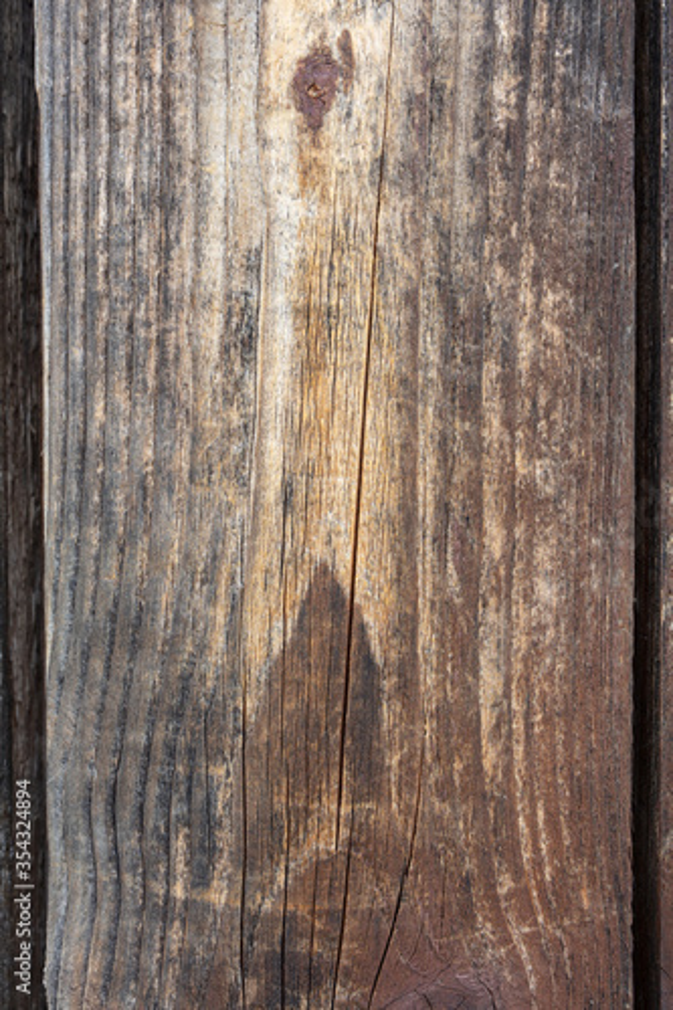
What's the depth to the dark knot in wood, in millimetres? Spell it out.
Two hundred thirty-eight millimetres.
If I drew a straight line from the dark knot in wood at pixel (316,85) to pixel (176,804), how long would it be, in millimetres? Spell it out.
One hundred eighty-seven millimetres.
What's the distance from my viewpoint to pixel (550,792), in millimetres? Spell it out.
Two hundred forty-nine millimetres.
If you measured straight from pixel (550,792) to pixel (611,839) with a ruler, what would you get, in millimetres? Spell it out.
Twenty-one millimetres.
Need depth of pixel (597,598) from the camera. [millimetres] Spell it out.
Two hundred fifty millimetres.
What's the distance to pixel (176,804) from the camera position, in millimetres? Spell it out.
Two hundred forty-seven millimetres.
